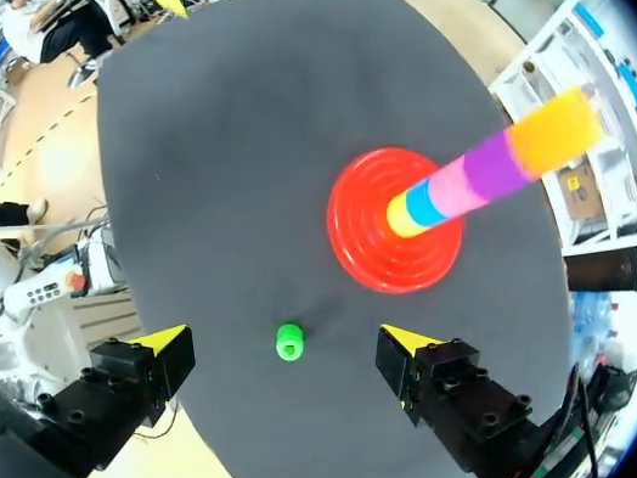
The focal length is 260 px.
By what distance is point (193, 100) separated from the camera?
0.29 m

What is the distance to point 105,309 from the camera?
39.7cm

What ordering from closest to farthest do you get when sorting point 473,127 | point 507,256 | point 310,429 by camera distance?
point 310,429 < point 507,256 < point 473,127

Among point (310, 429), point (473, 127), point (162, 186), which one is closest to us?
point (310, 429)

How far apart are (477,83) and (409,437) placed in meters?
0.57

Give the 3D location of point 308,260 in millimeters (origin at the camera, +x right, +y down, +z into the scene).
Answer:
(-11, 24, 279)

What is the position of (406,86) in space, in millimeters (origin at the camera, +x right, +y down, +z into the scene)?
(137, -225, 320)

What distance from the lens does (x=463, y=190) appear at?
0.15 metres

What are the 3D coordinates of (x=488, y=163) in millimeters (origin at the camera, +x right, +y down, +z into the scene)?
(99, -43, 120)

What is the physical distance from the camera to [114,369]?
5.6cm

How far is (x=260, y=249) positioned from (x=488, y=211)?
0.31 metres

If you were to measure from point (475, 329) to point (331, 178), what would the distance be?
274 millimetres

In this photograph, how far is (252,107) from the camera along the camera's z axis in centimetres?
29.8

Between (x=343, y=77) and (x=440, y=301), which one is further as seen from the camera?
(x=343, y=77)

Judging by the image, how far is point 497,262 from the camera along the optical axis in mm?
298

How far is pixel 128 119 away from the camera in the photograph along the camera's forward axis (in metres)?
0.28

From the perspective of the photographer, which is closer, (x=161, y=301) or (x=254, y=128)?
(x=161, y=301)

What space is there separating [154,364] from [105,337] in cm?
48.8

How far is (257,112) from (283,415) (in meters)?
0.38

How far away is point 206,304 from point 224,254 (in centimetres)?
6.2

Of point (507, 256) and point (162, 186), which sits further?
point (507, 256)

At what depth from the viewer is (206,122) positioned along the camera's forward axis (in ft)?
0.95

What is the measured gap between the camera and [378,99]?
313 mm
